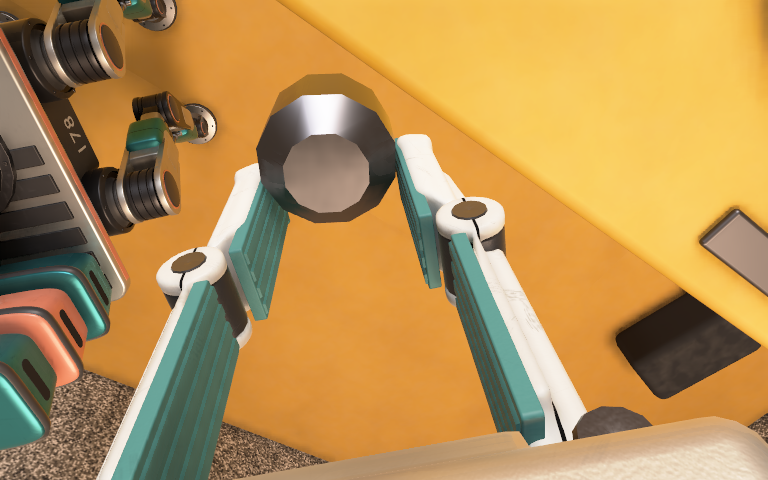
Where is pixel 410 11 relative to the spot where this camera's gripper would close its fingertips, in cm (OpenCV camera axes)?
(3.6, -17.0, 24.0)

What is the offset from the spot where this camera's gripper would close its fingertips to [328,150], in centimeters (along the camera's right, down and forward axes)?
(-0.1, -1.4, -2.2)

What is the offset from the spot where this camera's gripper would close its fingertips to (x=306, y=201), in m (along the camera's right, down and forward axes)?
(-0.009, 0.000, -0.014)

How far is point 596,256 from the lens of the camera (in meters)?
1.523

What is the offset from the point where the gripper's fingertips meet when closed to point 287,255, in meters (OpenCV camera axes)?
(-0.255, 0.055, 1.275)

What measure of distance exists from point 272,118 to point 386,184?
0.131 feet

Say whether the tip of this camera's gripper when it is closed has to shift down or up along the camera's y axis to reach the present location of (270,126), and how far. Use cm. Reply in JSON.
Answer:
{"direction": "up", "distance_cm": 2.2}

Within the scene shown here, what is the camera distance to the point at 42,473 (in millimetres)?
1312

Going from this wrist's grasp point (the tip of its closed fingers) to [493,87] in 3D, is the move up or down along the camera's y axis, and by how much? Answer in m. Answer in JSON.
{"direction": "up", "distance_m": 0.120}

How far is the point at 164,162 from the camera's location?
2.735ft

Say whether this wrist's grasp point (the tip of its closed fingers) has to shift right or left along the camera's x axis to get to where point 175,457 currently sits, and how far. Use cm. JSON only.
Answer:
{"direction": "left", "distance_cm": 2.2}

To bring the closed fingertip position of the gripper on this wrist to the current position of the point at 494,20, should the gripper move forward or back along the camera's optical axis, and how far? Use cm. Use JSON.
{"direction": "forward", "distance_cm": 24.8}

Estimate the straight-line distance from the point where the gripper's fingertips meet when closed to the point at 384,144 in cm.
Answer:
2.7

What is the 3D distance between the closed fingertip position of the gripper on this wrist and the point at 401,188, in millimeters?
22

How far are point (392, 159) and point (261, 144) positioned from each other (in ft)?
0.131

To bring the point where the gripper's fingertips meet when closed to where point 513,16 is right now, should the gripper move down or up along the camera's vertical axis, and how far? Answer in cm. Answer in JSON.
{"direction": "up", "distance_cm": 16.9}

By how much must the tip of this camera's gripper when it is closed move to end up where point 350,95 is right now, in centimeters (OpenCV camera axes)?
(0.5, -3.1, -1.7)

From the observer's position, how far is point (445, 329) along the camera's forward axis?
64.00 inches

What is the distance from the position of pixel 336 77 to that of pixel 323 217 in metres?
0.046

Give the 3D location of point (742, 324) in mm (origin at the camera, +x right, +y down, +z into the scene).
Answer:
(425, 100, 613)
